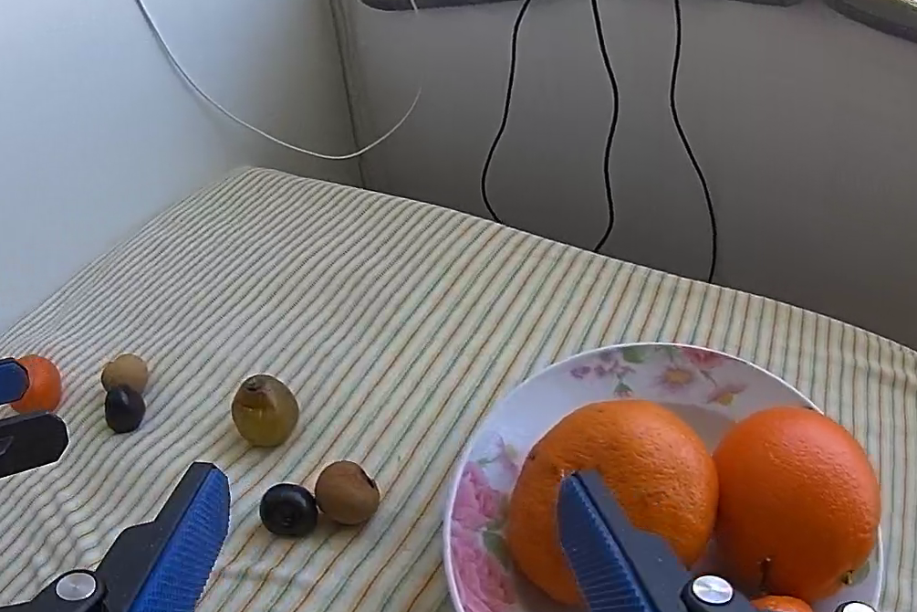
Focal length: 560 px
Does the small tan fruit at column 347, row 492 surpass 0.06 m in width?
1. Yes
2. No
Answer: 2. No
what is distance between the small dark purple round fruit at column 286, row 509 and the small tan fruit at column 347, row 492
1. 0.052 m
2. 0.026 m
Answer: 2. 0.026 m
